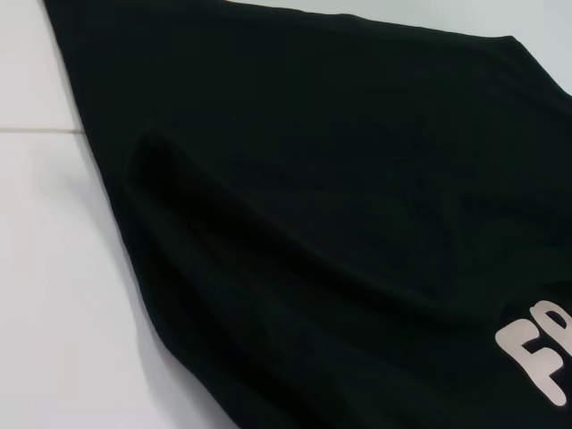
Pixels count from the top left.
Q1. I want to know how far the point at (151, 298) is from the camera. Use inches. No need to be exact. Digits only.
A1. 9

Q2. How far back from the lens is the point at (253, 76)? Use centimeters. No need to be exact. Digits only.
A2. 39

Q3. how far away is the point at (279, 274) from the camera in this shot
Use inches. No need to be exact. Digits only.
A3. 10

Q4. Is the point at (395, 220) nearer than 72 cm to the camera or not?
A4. Yes.

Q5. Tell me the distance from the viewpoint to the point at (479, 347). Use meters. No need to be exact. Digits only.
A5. 0.28

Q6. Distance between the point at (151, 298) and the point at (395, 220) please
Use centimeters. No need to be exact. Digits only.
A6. 16

